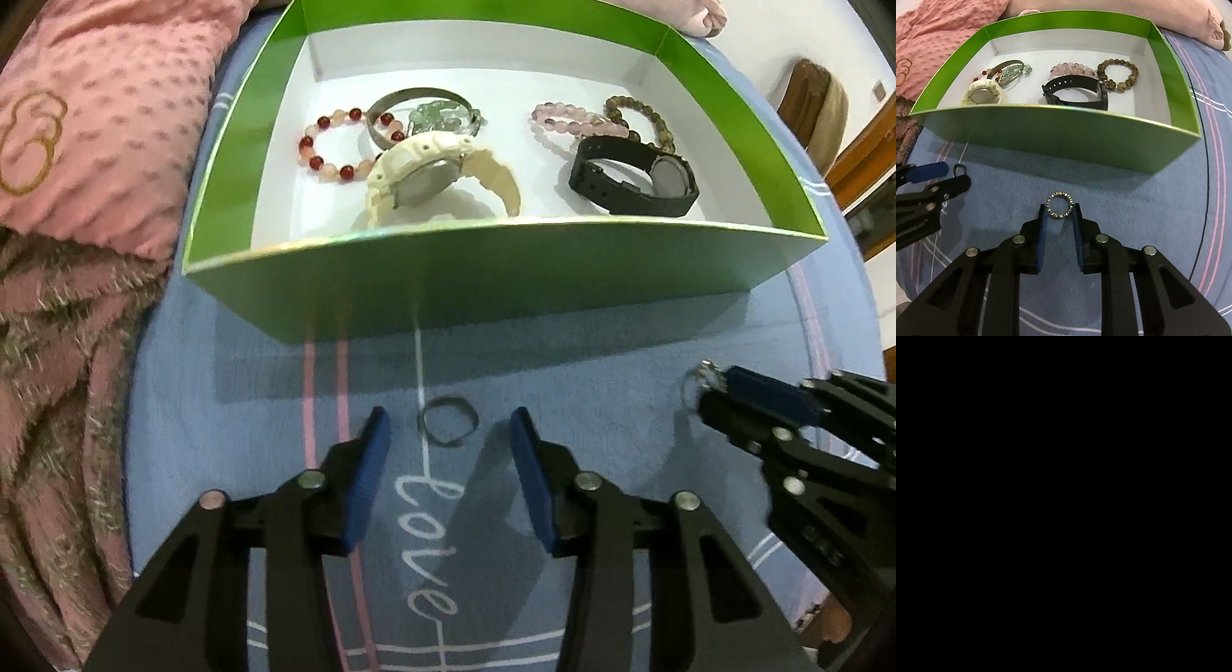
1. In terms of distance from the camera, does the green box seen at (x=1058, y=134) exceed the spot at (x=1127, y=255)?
Yep.
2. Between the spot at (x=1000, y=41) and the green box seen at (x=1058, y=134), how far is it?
259 millimeters.
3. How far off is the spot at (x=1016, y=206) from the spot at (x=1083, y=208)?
62 millimeters.
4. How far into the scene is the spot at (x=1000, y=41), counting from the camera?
209 millimeters.
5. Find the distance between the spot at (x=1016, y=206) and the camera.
142 millimeters.
